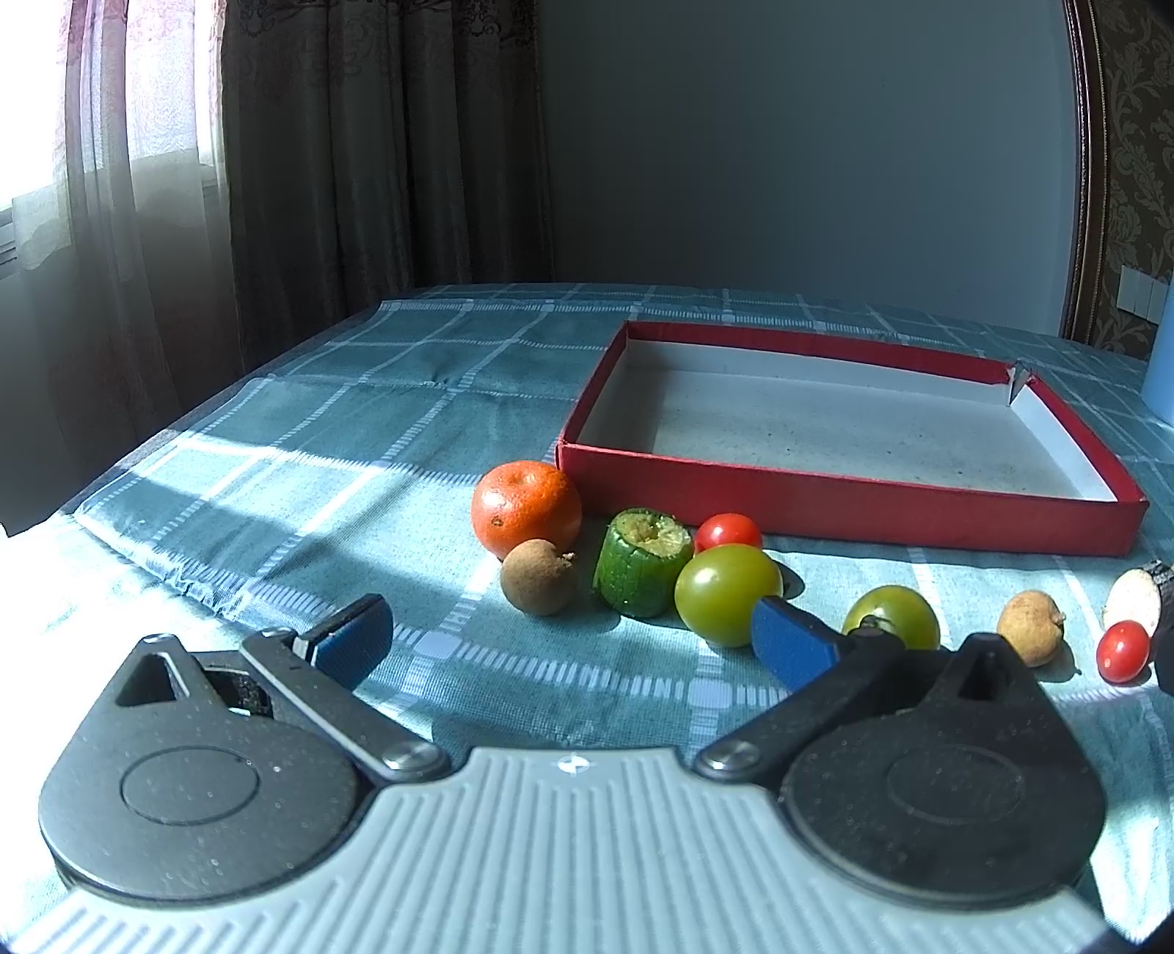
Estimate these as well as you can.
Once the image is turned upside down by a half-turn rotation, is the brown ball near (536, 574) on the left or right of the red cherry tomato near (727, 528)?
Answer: right
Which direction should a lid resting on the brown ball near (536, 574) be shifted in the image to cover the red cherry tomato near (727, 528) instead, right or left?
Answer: right
